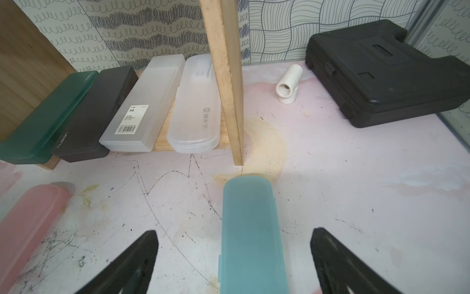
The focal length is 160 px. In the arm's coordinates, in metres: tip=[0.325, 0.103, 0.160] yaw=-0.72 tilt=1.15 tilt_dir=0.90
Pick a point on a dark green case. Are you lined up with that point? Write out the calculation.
Dark green case: pixel (48, 119)
Going straight down, the gripper lands at: (245, 263)
Offset right in the image ≈ -0.316 m
Offset up in the image ≈ 0.179 m
Image right, in the arm's axes = (cos(yaw), sin(yaw)) = (cos(-0.72), sin(-0.72)) = (0.752, -0.659)
Image up, in the arm's axes = (-sin(yaw), cos(yaw)) = (0.659, 0.752)
Move = offset right * image right + offset up * image up = -0.316 * (0.752, -0.659) + 0.179 * (0.659, 0.752) = (-0.120, 0.343) m
Target = tip + move = (0.325, 0.103) + (-0.120, 0.343) = (0.205, 0.446) m
Length of the move = sqrt((-0.120)^2 + 0.343^2) = 0.363 m
Lined up (within 0.02 m)? 0.363 >= 0.02, so no
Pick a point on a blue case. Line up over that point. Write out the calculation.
Blue case: pixel (250, 229)
Going straight down, the gripper lands at: (245, 263)
Offset right in the image ≈ 0.009 m
Offset up in the image ≈ 0.034 m
Image right, in the arm's axes = (cos(yaw), sin(yaw)) = (cos(-0.72), sin(-0.72)) = (0.752, -0.659)
Image up, in the arm's axes = (-sin(yaw), cos(yaw)) = (0.659, 0.752)
Move = offset right * image right + offset up * image up = 0.009 * (0.752, -0.659) + 0.034 * (0.659, 0.752) = (0.029, 0.020) m
Target = tip + move = (0.325, 0.103) + (0.029, 0.020) = (0.354, 0.123) m
Length of the move = sqrt(0.029^2 + 0.020^2) = 0.035 m
Lined up already (within 0.02 m)? 0.035 >= 0.02, so no
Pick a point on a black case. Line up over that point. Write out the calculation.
Black case: pixel (97, 114)
Going straight down, the gripper lands at: (245, 263)
Offset right in the image ≈ -0.227 m
Offset up in the image ≈ 0.180 m
Image right, in the arm's axes = (cos(yaw), sin(yaw)) = (cos(-0.72), sin(-0.72)) = (0.752, -0.659)
Image up, in the arm's axes = (-sin(yaw), cos(yaw)) = (0.659, 0.752)
Move = offset right * image right + offset up * image up = -0.227 * (0.752, -0.659) + 0.180 * (0.659, 0.752) = (-0.052, 0.285) m
Target = tip + move = (0.325, 0.103) + (-0.052, 0.285) = (0.273, 0.388) m
Length of the move = sqrt((-0.052)^2 + 0.285^2) = 0.290 m
Lined up already (within 0.02 m)? 0.290 >= 0.02, so no
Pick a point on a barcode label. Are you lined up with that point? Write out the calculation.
Barcode label: pixel (142, 106)
Going straight down, the gripper lands at: (245, 263)
Offset right in the image ≈ -0.152 m
Offset up in the image ≈ 0.187 m
Image right, in the arm's axes = (cos(yaw), sin(yaw)) = (cos(-0.72), sin(-0.72)) = (0.752, -0.659)
Image up, in the arm's axes = (-sin(yaw), cos(yaw)) = (0.659, 0.752)
Move = offset right * image right + offset up * image up = -0.152 * (0.752, -0.659) + 0.187 * (0.659, 0.752) = (0.009, 0.241) m
Target = tip + move = (0.325, 0.103) + (0.009, 0.241) = (0.334, 0.344) m
Length of the move = sqrt(0.009^2 + 0.241^2) = 0.241 m
Lined up (within 0.02 m)? 0.241 >= 0.02, so no
